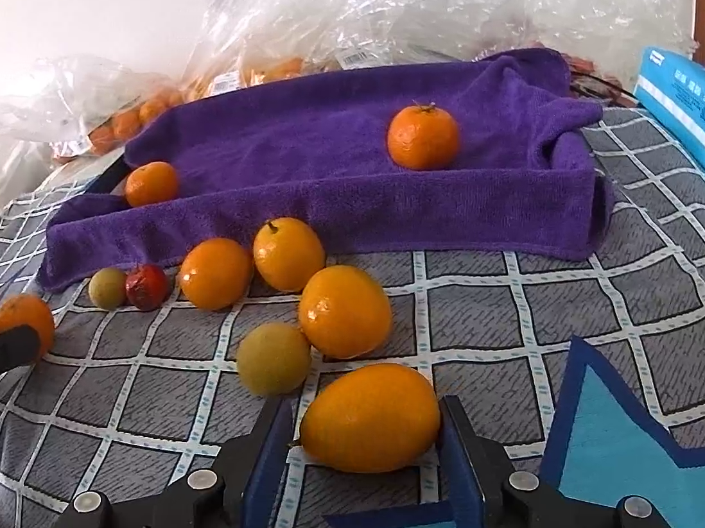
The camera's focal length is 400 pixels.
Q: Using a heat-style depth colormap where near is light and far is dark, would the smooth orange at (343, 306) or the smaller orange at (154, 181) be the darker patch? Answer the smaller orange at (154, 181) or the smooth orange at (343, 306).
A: The smaller orange.
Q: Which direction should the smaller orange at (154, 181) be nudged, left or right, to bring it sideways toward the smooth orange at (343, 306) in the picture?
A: Right.
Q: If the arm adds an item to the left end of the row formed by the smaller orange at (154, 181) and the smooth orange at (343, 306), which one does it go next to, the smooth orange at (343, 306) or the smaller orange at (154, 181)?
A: The smaller orange.
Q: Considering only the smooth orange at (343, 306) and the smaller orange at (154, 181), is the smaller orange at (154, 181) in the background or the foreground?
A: The background.
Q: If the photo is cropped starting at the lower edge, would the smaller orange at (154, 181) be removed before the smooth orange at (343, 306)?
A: No.
